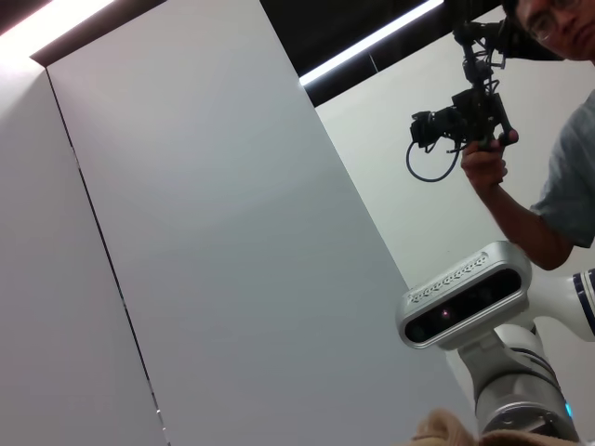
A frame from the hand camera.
How far is point [72, 45] from where the picture was taken (inches)? -> 113.7 inches.
Give me the range from the camera to point [65, 350]. In inches, please. -> 30.4 inches.
Now find how far point [65, 350] is from point [366, 47]. In inches, please. -> 128.4 inches.
Point [72, 45] is how far from point [208, 27] (inches)? -> 85.4 inches.
Next: point [36, 354] or point [541, 108], which is closer to the camera? -> Point [36, 354].
By what amount is point [366, 47] deeper than point [208, 27] (inches)? -> 103.6 inches.
